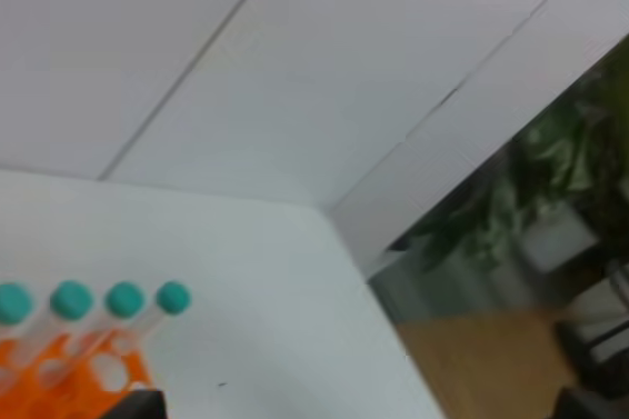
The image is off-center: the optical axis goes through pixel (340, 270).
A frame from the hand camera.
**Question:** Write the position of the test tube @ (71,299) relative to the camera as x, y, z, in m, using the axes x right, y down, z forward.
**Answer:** [-0.141, 0.015, 0.355]

